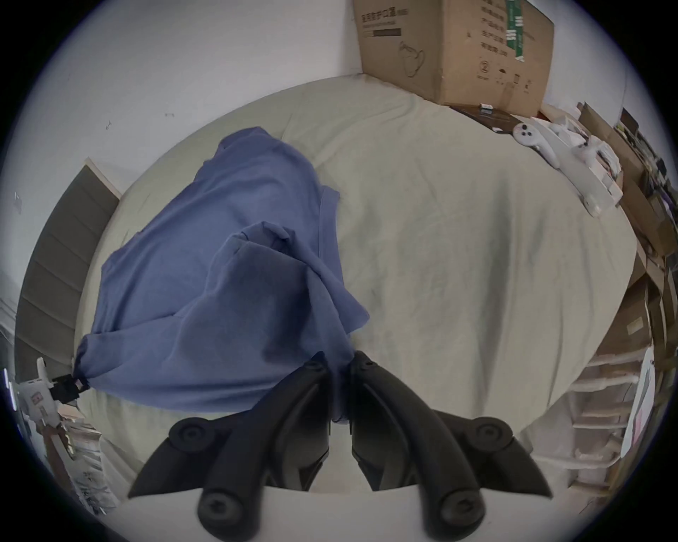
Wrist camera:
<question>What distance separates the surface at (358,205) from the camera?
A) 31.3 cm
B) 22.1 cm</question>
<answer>B)</answer>
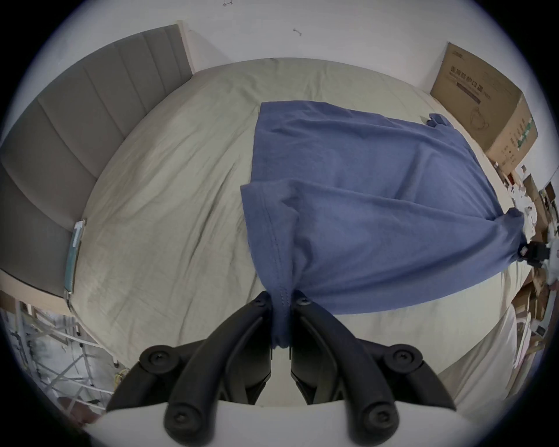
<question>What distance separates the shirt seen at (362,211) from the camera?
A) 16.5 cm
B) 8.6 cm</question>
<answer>A)</answer>
